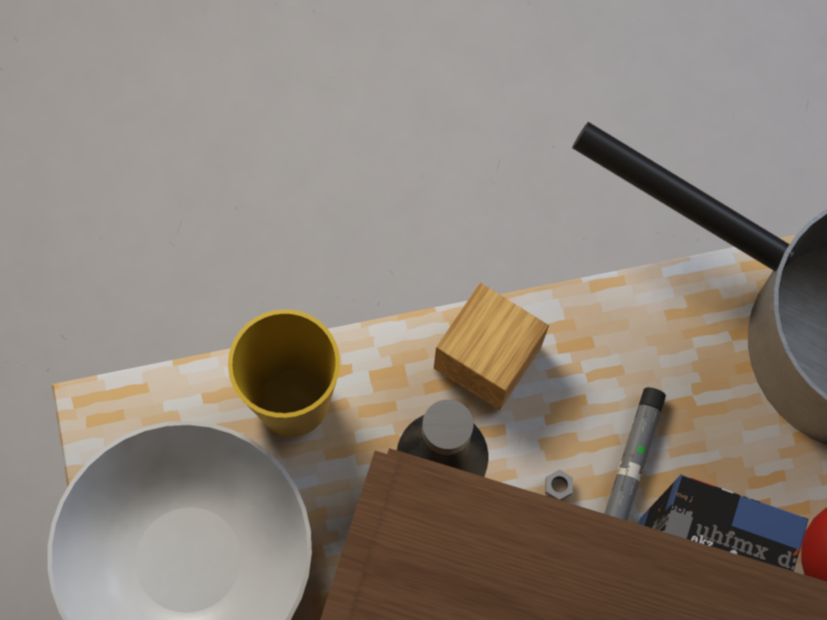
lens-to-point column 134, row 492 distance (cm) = 114
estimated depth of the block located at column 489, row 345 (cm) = 113
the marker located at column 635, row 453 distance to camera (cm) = 115
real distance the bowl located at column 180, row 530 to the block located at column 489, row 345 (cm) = 26
